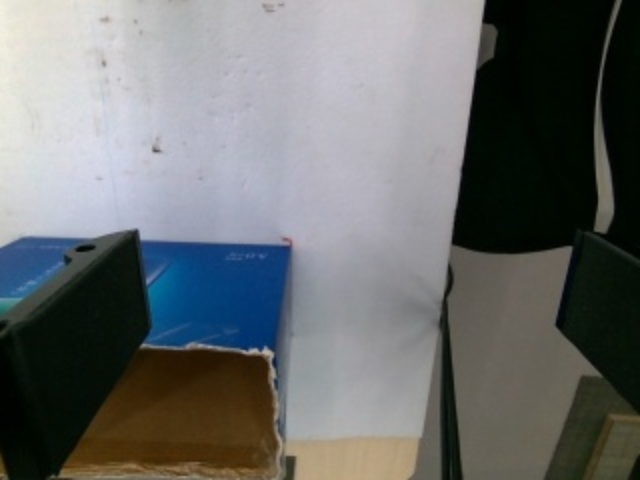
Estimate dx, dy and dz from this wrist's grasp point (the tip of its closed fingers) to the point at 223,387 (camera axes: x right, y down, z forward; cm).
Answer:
(-8.3, 11.0, 21.8)

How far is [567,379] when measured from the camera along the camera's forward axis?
3.721ft

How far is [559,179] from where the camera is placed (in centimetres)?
41.5

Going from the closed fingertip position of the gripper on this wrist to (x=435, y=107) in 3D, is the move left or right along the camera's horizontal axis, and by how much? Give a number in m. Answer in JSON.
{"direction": "right", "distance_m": 0.084}

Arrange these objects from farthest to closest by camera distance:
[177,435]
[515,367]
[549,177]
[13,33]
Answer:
[515,367] → [549,177] → [13,33] → [177,435]

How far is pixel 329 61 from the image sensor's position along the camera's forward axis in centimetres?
33.7

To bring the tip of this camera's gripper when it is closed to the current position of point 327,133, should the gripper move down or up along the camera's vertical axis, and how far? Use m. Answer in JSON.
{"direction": "up", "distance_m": 0.089}

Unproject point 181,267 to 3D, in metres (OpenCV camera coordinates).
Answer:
(-0.107, 0.021, 0.334)

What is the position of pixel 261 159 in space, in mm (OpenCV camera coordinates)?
(-49, -67, 361)

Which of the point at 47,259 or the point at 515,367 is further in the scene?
the point at 515,367

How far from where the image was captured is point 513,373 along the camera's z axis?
3.673 feet

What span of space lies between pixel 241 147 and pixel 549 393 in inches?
44.94

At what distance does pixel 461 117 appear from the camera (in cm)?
35.2

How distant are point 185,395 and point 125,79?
25.0 cm

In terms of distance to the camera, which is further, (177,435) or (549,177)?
(549,177)

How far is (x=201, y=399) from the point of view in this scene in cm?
32.2

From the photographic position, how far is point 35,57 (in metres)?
0.333

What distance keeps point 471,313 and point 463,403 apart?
0.265m

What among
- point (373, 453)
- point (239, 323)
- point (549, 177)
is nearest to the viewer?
point (239, 323)

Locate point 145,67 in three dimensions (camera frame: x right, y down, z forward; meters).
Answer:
(-0.137, -0.136, 0.337)

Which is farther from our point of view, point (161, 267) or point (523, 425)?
point (523, 425)

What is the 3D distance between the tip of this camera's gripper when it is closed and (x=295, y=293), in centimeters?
29.6

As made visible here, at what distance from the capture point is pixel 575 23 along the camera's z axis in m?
0.360

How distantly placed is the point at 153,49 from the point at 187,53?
0.086ft

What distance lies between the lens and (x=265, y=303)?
284mm

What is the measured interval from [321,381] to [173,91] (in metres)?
0.300

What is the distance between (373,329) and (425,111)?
20.3 centimetres
